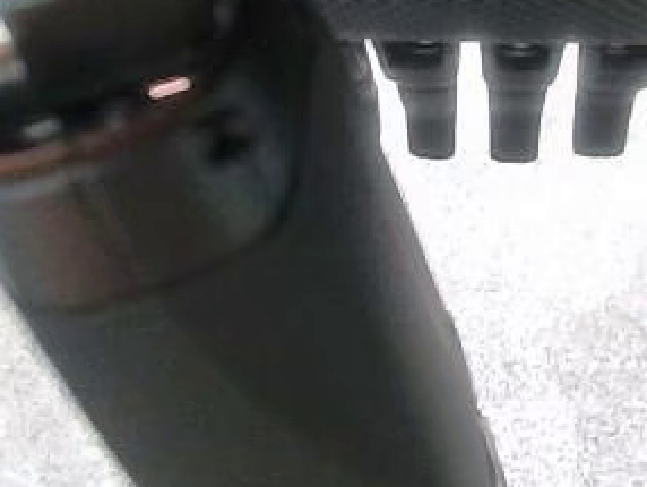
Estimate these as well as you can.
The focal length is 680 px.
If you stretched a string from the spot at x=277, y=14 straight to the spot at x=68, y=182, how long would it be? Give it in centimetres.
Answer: 2.4
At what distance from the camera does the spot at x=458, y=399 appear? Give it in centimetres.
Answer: 9.1
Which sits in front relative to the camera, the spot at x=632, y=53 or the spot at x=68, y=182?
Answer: spot at x=68, y=182
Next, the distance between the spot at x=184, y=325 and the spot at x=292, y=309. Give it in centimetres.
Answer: 1.1
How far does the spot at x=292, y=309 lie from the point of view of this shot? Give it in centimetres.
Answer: 7.4
